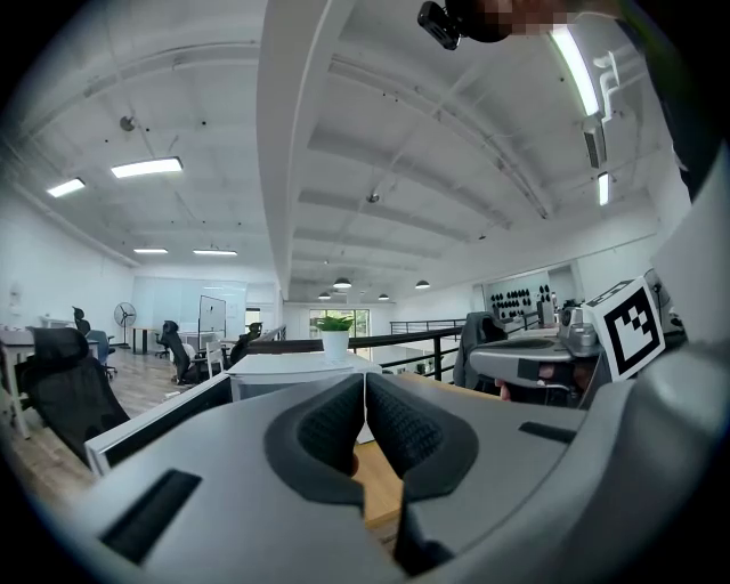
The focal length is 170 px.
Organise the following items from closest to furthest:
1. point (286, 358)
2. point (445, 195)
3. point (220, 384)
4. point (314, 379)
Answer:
point (220, 384), point (314, 379), point (286, 358), point (445, 195)

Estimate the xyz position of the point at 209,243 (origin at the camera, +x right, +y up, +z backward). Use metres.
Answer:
(-4.748, 1.452, -4.159)

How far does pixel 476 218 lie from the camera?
4245 mm

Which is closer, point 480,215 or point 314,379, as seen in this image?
point 314,379

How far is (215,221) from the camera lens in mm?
3539

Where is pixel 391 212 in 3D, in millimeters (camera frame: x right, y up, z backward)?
(708, 1998, -4165)

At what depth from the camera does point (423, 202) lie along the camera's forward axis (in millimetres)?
3729

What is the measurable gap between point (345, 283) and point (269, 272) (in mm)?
2724

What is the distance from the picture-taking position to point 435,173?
286.9 centimetres

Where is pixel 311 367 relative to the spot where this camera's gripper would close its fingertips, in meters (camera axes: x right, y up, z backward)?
(-0.166, -0.181, -0.376)

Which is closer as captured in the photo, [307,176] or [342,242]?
[307,176]

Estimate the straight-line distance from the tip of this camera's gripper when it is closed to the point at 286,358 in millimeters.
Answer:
606

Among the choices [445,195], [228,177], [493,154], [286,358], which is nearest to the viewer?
[286,358]

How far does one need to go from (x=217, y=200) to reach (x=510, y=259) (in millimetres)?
8790

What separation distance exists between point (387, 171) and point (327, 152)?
42.88 inches

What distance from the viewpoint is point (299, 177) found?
2811 millimetres

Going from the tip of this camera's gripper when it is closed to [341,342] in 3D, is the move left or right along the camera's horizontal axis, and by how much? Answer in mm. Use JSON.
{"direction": "left", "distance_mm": 90}

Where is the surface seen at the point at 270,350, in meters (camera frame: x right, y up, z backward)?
(-0.576, -0.373, -0.963)

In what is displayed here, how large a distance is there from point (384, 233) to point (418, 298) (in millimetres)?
3288

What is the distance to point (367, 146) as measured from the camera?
2315 millimetres

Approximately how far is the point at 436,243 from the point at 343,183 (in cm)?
391.3

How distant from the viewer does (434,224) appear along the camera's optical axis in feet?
15.341

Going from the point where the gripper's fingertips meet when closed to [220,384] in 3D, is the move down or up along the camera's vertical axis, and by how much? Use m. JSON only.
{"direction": "down", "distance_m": 0.171}

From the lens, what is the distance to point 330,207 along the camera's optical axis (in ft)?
11.921

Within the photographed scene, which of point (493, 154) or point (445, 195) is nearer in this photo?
point (493, 154)

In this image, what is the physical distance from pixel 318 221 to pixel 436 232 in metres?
3.385

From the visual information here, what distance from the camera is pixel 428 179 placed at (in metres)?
2.987
